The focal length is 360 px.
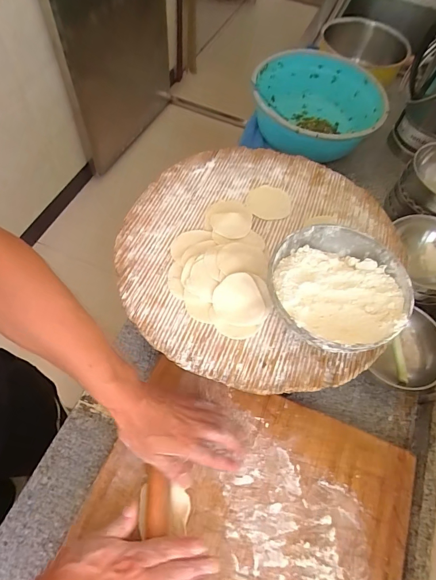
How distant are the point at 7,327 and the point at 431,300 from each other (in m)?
0.583

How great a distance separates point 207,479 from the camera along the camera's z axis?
0.467m

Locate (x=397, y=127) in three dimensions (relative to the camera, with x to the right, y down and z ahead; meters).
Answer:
(0.398, -0.361, 0.790)

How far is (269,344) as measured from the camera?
46.3 cm

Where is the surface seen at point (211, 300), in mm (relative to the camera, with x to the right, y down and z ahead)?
(-9, 14, 478)

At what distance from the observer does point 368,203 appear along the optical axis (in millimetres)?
589

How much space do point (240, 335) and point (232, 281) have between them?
0.242ft

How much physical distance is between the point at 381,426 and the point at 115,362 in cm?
40.4

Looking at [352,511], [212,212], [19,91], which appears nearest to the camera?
[352,511]

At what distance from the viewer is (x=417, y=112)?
28.83 inches

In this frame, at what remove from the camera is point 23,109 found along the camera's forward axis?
118.4 cm

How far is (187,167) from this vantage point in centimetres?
60.1

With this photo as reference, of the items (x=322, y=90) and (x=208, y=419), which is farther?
(x=322, y=90)

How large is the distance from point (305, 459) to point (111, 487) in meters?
0.259

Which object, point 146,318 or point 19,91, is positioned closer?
point 146,318

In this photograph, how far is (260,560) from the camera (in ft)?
1.413

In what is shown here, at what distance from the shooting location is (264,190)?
59.1cm

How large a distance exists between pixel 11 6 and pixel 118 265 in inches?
42.54

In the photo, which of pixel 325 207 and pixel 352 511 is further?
pixel 325 207

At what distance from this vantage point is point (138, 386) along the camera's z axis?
0.436 metres

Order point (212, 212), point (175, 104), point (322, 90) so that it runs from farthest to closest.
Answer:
point (175, 104) → point (322, 90) → point (212, 212)

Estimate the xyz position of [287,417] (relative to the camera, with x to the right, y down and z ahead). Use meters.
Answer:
(0.099, 0.182, 0.511)

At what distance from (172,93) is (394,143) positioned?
62.75 inches
